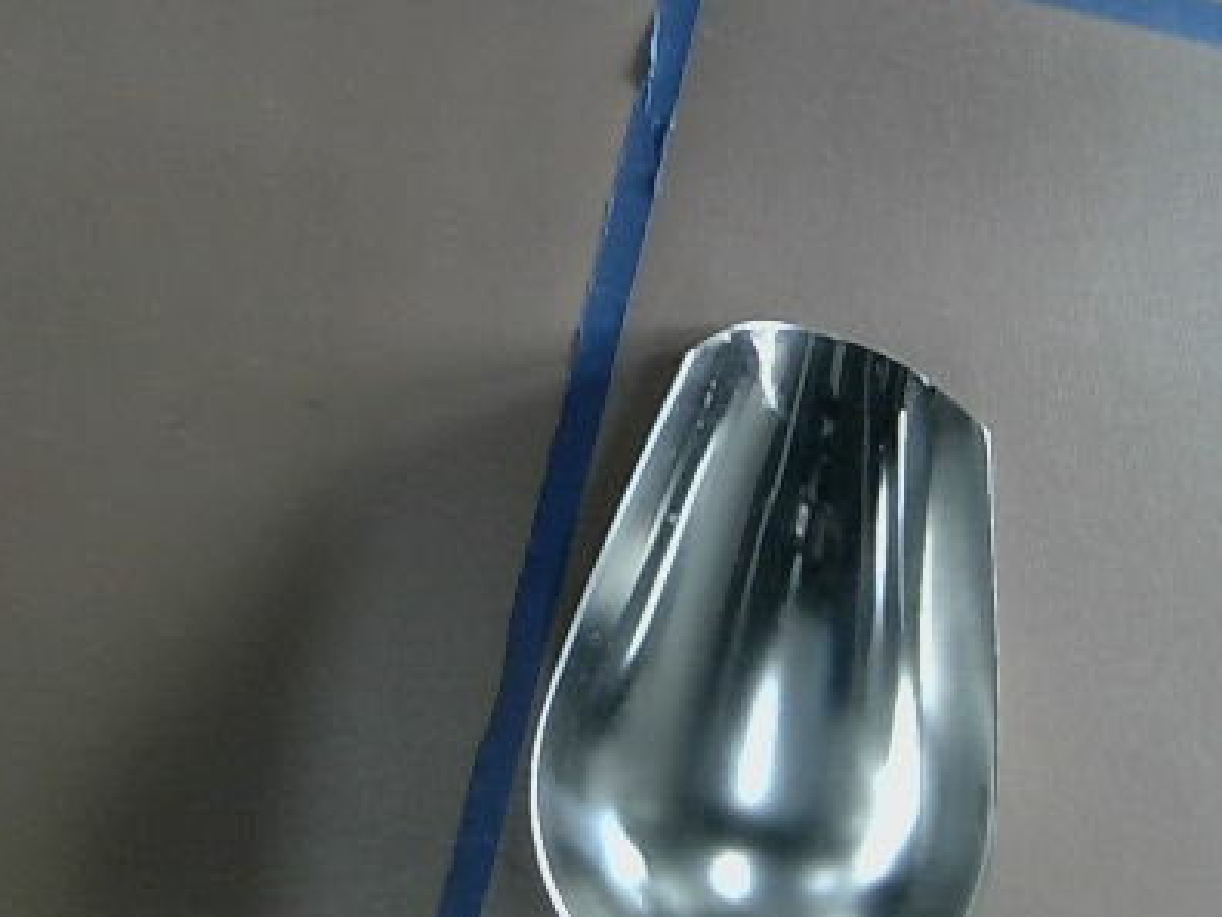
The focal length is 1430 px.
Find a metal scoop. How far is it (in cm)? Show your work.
Location: (760, 757)
Edge pixels: (556, 668), (995, 668)
Size in the image = 995 - 556 = 439 px
Physical size ≈ 9.9 cm
Distance = focal length × physical size / size in the image = 1430 × 9.9 / 439 = 32.2 cm
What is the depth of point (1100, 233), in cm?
33.6
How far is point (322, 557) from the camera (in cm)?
33.8
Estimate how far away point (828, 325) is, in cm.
33.7
